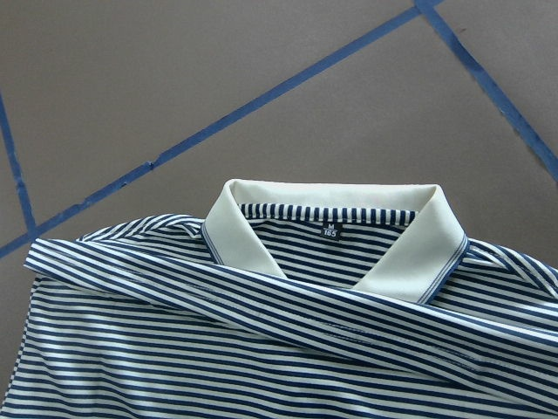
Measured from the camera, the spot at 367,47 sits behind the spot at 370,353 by 69 mm.
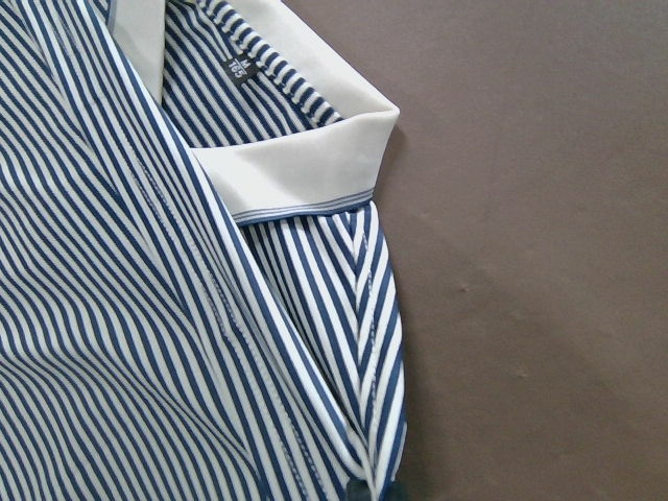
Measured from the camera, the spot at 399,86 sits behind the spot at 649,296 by 36 mm.
